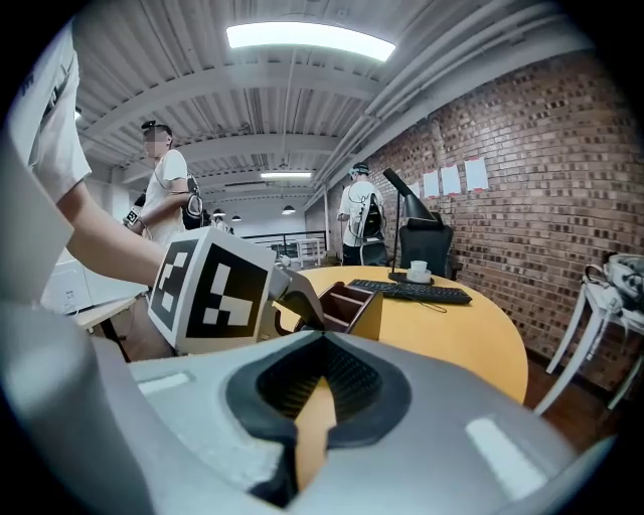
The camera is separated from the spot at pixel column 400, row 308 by 43.3 cm.
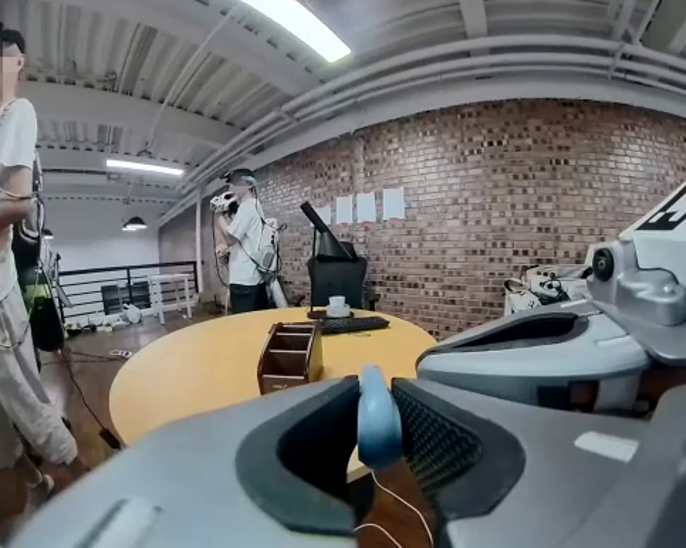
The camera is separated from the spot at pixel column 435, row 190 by 169.8 cm.
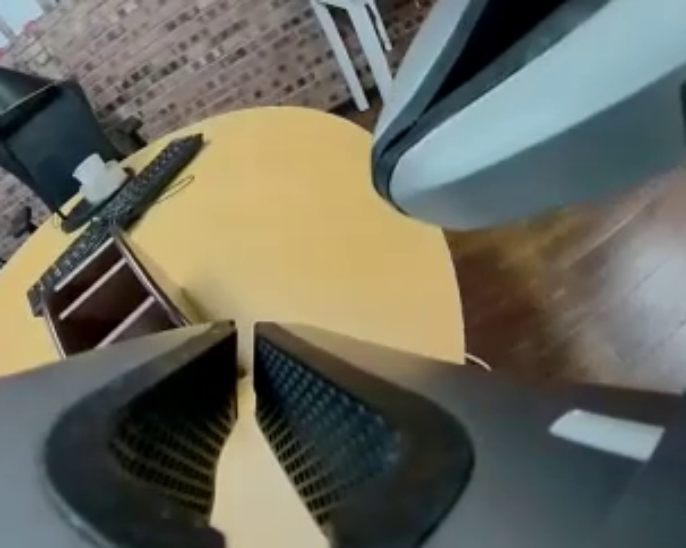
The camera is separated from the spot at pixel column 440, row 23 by 8.5 cm.
